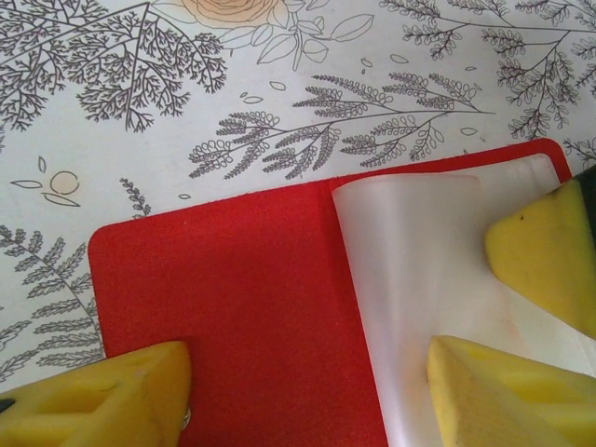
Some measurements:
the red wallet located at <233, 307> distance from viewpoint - 4.0 inches
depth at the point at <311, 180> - 4.6 inches
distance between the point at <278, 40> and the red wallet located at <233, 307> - 3.6 inches
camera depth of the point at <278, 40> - 5.0 inches
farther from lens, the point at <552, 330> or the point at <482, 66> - the point at <482, 66>
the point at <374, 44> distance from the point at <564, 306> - 4.2 inches
